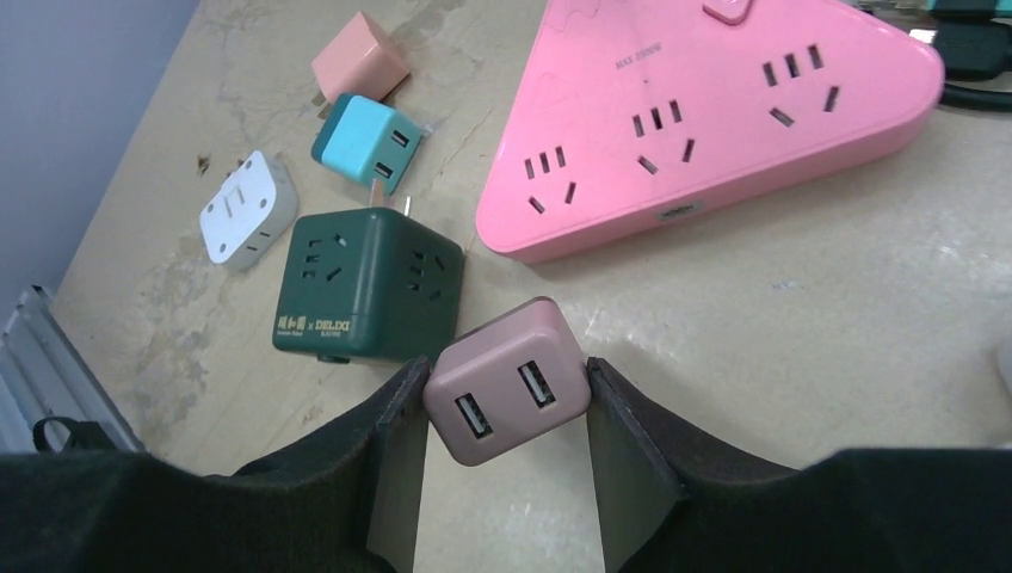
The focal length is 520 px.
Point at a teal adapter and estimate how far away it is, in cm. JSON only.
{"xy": [366, 140], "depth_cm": 25.4}
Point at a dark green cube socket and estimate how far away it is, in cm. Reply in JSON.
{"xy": [374, 269], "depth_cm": 18.9}
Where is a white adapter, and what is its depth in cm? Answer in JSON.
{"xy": [247, 215], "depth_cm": 30.5}
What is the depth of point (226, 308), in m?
0.32
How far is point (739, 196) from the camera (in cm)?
17.6
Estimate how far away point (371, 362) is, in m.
0.20
